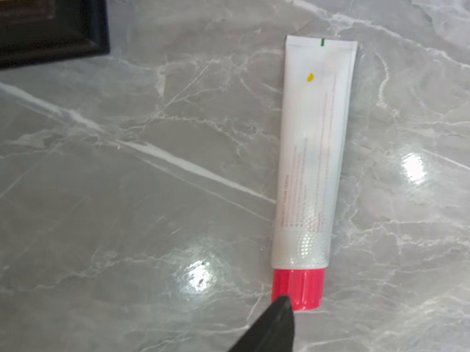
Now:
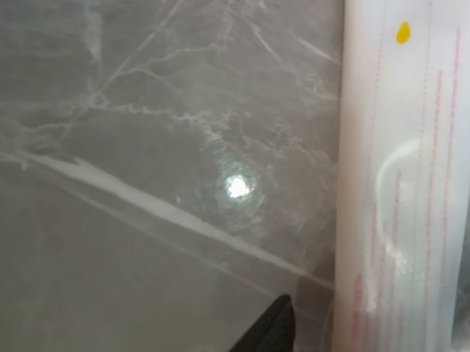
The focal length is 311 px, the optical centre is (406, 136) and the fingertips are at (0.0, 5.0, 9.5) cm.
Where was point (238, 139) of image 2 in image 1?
[230, 131]
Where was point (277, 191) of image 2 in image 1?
[249, 155]
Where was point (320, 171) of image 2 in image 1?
[273, 145]
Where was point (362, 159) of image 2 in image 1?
[290, 134]
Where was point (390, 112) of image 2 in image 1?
[305, 113]
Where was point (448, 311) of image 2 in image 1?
[332, 206]
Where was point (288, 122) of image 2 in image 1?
[256, 122]
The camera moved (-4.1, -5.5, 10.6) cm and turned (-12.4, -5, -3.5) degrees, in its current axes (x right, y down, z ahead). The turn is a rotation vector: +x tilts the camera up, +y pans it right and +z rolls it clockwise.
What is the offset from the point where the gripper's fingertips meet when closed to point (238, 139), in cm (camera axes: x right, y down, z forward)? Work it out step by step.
Match in image 1: (230, 131)
Lens distortion: small
Without the rotation = (230, 131) rotated by (12.4, 5, 3.5) degrees = (262, 54)
Shift in y = 54 − 139 = -85 px
Pixels from centre = 54 − 136 = -82 px
Depth = (focal length × move down − pixels from centre × move ahead) / shift = (311 × (-5.5) − (-82) × 10.6) / (-85) = (-1710.5 − (-869.2)) / (-85) = -841.3 / (-85) = 9.9 cm
Right of the camera = (x − centre x) × depth / focal length = (238 − 406) × 9.9 / 311 = -5.3 cm
Down from the camera = (y − centre y) × depth / focal length = (139 − 136) × 9.9 / 311 = 0.1 cm
From the fingertips = (right, down, depth) − fingertips = (-5.3, 0.1, 9.9) − (0.0, 5.0, 9.5) = (-5.3, -4.9, 0.4) cm
Would the fingertips close on that exact spot? no
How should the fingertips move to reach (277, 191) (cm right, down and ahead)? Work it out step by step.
Match in image 1: (249, 155)
Lens distortion: small
Without the rotation = (249, 155) rotated by (12.4, 5, 3.5) degrees = (281, 79)
Shift in y = 79 − 191 = -112 px
Pixels from centre = 79 − 136 = -57 px
Depth = (focal length × move down − pixels from centre × move ahead) / shift = (311 × (-5.5) − (-57) × 10.6) / (-112) = (-1710.5 − (-604.2)) / (-112) = -1106.3 / (-112) = 9.9 cm
Right of the camera = (x − centre x) × depth / focal length = (277 − 406) × 9.9 / 311 = -4.1 cm
Down from the camera = (y − centre y) × depth / focal length = (191 − 136) × 9.9 / 311 = 1.8 cm
From the fingertips = (right, down, depth) − fingertips = (-4.1, 1.8, 9.9) − (0.0, 5.0, 9.5) = (-4.1, -3.2, 0.4) cm
Would the fingertips close on that exact spot? no
